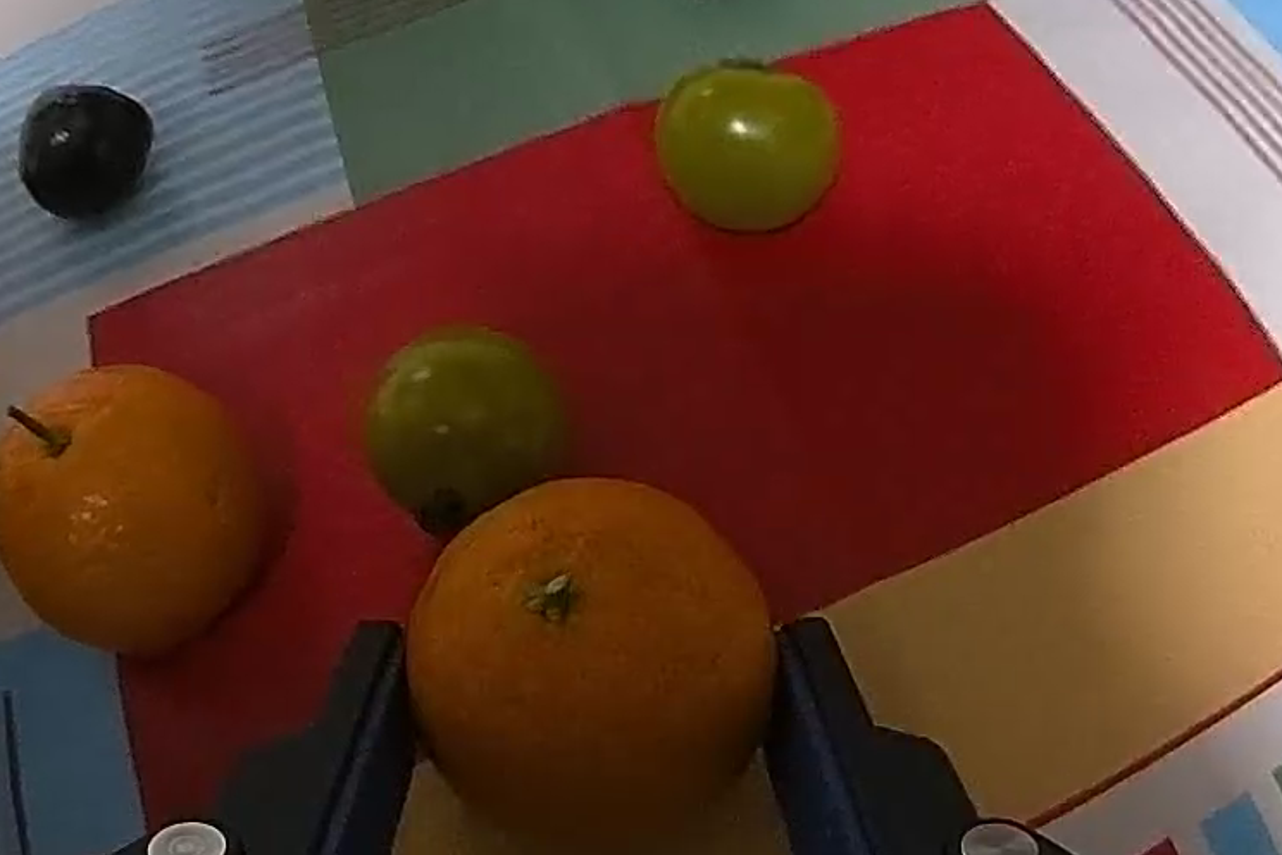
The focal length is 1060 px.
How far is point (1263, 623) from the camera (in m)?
0.123
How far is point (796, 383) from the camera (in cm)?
15.5
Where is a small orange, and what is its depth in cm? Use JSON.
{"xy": [588, 635], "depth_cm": 10.0}
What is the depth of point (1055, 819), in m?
0.115
